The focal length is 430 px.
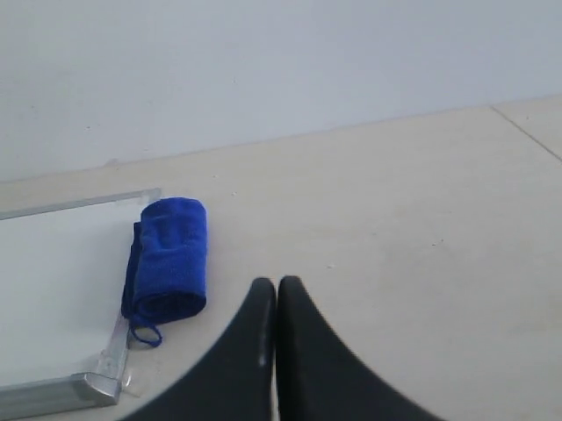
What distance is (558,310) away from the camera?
350 mm

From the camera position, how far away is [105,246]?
1.673 ft

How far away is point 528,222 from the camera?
0.444m

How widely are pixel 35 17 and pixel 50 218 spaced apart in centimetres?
25.8

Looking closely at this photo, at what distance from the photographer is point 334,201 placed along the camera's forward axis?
0.522 m

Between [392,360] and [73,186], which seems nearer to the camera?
[392,360]

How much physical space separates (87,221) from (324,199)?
305 millimetres

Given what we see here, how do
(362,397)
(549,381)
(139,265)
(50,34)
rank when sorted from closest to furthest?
1. (362,397)
2. (549,381)
3. (139,265)
4. (50,34)

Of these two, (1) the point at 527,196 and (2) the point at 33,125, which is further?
(2) the point at 33,125

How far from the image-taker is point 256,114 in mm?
659

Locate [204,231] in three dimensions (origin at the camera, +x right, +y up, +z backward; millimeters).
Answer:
(-82, -41, -466)

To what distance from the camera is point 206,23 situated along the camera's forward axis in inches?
22.67

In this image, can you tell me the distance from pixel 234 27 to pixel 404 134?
0.286 metres

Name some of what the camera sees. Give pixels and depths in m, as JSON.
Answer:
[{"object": "blue cloth", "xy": [169, 255], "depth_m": 0.413}, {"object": "tabletop", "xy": [528, 134], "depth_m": 0.591}]

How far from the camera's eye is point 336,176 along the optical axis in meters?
0.569

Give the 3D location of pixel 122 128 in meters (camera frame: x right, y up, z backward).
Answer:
(-0.237, 0.098, -0.656)

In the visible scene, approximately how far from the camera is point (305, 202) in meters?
0.529

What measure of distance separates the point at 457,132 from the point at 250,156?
0.303m
